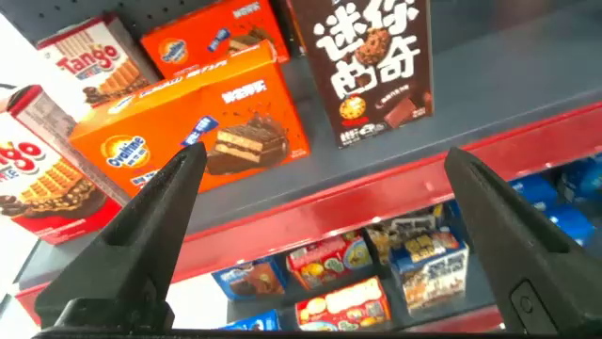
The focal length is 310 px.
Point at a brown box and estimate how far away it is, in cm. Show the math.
Position in the image: (364, 36)
Opposite edges: (313, 74), (428, 33)
Apparent span = √((428 − 313)² + (74 − 33)²) = 122 px
Physical span ≈ 9.1 cm
Depth = focal length × physical span / apparent span = 310 × 9.1 / 122 = 23.1 cm
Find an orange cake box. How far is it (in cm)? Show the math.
Position in the image: (222, 106)
Opposite edges: (99, 168), (290, 96)
Apparent span = √((290 − 99)² + (168 − 96)²) = 204 px
Physical span ≈ 17.5 cm
Depth = focal length × physical span / apparent span = 310 × 17.5 / 204 = 26.6 cm
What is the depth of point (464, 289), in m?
0.530
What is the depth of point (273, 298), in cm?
61.6
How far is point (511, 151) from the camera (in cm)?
24.8
